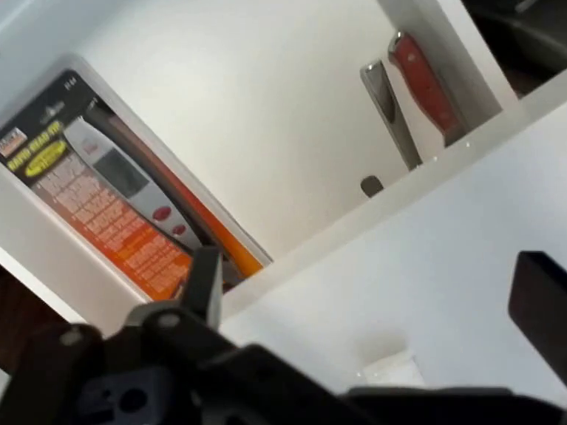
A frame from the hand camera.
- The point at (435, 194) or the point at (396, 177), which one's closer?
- The point at (435, 194)
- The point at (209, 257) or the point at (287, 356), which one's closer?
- The point at (209, 257)
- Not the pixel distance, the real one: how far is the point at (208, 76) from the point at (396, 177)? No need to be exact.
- Approximately 197 mm
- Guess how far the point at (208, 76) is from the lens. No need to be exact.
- Approximately 468 mm
